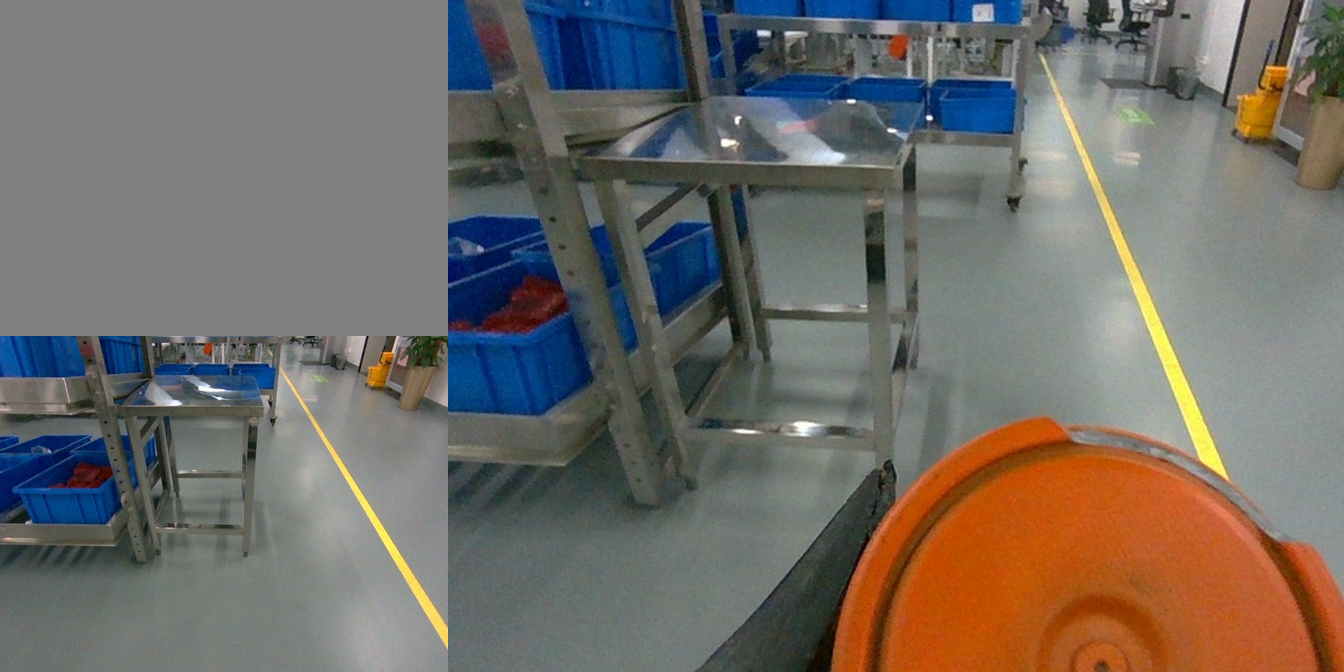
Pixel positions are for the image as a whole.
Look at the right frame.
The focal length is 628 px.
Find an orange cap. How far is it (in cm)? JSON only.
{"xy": [1095, 582], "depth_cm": 6.9}
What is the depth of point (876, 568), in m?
0.069
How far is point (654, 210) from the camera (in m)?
1.269
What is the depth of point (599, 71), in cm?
128.9
